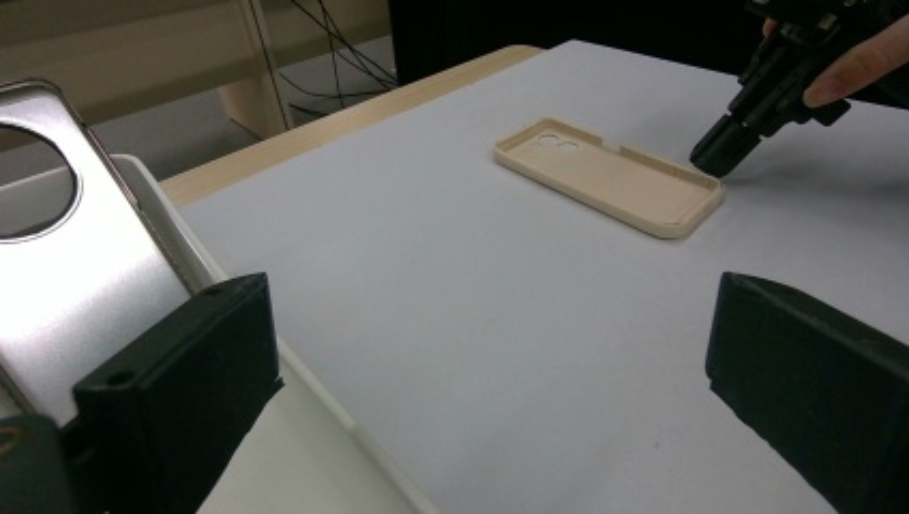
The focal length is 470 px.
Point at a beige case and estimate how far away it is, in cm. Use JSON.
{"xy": [607, 178], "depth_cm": 37.0}
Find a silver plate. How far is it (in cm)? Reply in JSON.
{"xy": [73, 266], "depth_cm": 20.7}
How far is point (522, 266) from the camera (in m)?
0.30
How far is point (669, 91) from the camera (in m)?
0.48
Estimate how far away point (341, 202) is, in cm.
36.2
